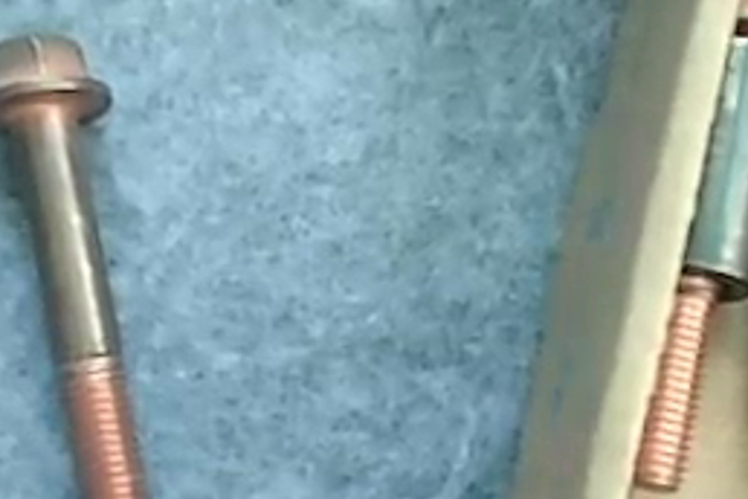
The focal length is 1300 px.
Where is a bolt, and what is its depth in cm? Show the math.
Location: (36, 97)
Endpoints: (32, 35), (76, 471)
Size in the image = sqrt((76 - 32)^2 + (471 - 35)^2) = 438 px
Real size: about 6.2 cm
Depth = focal length * real size / size in the image = 1300 * 6.2 / 438 = 18.4 cm
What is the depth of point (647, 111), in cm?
16.1
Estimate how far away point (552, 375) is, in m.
0.178
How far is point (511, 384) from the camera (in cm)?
19.5
